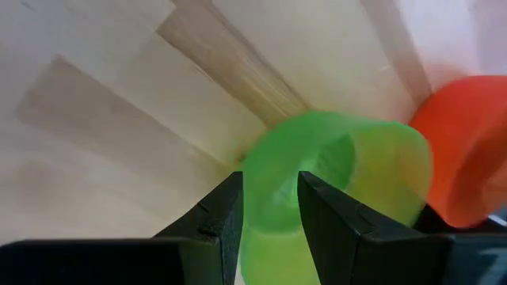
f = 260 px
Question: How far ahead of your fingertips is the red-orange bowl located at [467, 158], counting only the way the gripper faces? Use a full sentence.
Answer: Ignoring sideways offset, the red-orange bowl located at [467, 158] is ahead of the fingertips along the gripper's axis by 0.043 m.

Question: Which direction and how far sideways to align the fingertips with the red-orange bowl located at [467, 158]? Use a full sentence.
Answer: The lateral shift required before the jaws line up with the red-orange bowl located at [467, 158] is 0.118 m to the right.

